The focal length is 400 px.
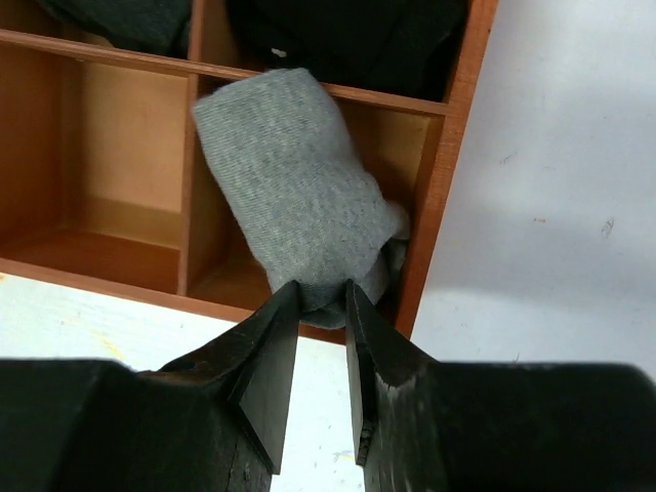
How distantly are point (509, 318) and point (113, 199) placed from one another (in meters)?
0.20

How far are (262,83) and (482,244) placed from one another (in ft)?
0.39

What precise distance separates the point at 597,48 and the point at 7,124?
0.767 feet

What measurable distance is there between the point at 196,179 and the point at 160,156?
0.05 m

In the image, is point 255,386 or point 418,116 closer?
point 255,386

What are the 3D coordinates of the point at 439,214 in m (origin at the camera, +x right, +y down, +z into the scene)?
(0.034, -0.010, 0.134)

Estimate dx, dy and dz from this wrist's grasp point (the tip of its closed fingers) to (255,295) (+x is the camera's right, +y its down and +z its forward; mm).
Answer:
(-28, 3, 16)

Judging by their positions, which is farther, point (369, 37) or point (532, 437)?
point (369, 37)

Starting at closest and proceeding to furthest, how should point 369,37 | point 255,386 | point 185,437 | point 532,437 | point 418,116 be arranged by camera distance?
1. point 532,437
2. point 185,437
3. point 255,386
4. point 369,37
5. point 418,116

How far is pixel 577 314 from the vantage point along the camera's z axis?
0.18m

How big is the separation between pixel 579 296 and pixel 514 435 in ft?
0.60

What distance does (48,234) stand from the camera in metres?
0.19

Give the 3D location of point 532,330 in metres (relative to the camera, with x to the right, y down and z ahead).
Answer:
(0.093, 0.041, 0.190)

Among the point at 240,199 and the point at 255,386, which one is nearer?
the point at 255,386

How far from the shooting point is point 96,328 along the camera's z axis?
0.22 m

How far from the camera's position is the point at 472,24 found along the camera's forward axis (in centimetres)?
11.7

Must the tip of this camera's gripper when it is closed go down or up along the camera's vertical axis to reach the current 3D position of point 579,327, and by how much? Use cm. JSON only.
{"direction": "down", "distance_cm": 2.1}

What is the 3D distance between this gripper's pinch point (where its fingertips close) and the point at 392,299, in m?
0.03

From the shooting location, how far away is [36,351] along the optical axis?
0.750ft

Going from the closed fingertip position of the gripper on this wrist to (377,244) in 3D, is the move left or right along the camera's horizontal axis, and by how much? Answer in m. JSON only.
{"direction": "right", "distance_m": 0.019}

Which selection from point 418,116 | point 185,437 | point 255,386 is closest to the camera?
point 185,437

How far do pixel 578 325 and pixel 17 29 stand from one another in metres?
0.26

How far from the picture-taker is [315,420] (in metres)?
0.22

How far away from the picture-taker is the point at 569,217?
17.4cm

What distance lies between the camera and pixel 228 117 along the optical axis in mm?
117

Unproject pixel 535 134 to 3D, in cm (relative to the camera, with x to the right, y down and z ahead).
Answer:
(8.3, -4.5, 16.6)

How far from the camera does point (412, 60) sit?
118 mm
